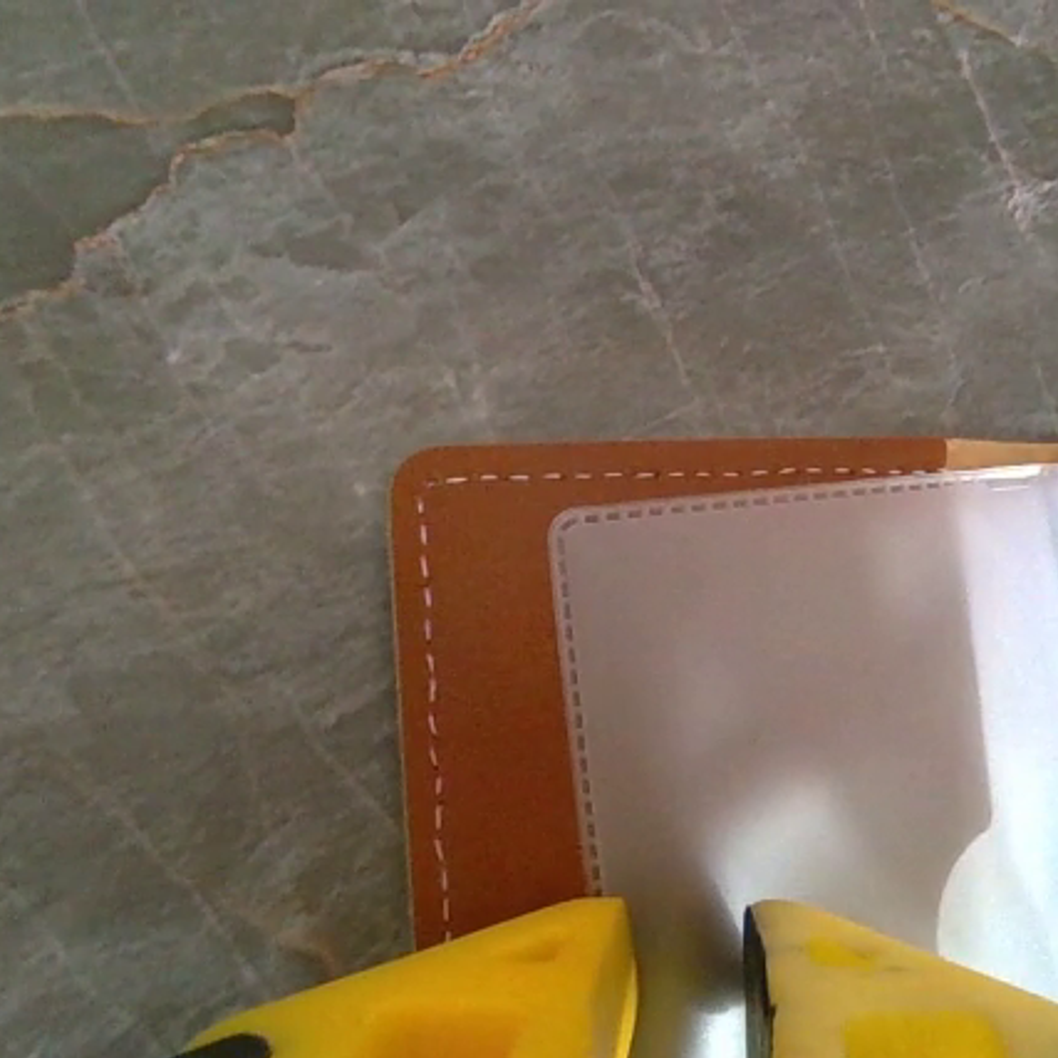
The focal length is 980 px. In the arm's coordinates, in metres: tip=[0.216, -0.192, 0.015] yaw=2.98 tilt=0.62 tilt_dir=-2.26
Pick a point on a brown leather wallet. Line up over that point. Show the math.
Brown leather wallet: at (486, 766)
Going straight down, the gripper lands at: (654, 942)
Gap right in the image ≈ -0.016 m
Gap up in the image ≈ 0.019 m
Image right, in the arm's axes = (cos(yaw), sin(yaw)) = (cos(2.98), sin(2.98)) = (-0.987, 0.161)
Image up, in the arm's axes = (-sin(yaw), cos(yaw)) = (-0.161, -0.987)
Move = gap right × image right + gap up × image up = -0.016 × (-0.987, 0.161) + 0.019 × (-0.161, -0.987) = (0.013, -0.021) m
Target = tip + move = (0.216, -0.192) + (0.013, -0.021) = (0.229, -0.213) m
Length of the move = √(0.013² + (-0.021)²) = 0.025 m
Lined up already (within 0.02 m)? 0.025 ≥ 0.02, so no
